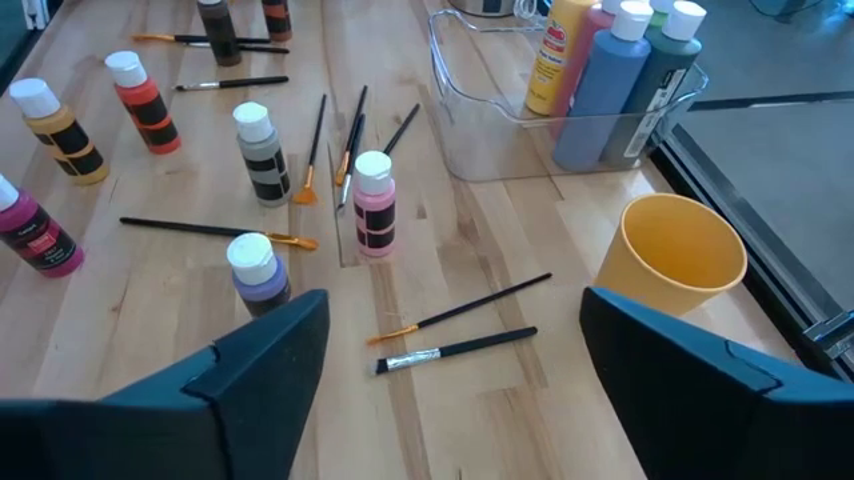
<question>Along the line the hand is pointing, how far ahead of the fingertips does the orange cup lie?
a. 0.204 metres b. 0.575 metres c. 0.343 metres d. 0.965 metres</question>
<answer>a</answer>
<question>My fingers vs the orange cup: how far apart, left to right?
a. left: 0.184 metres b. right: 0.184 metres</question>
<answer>b</answer>
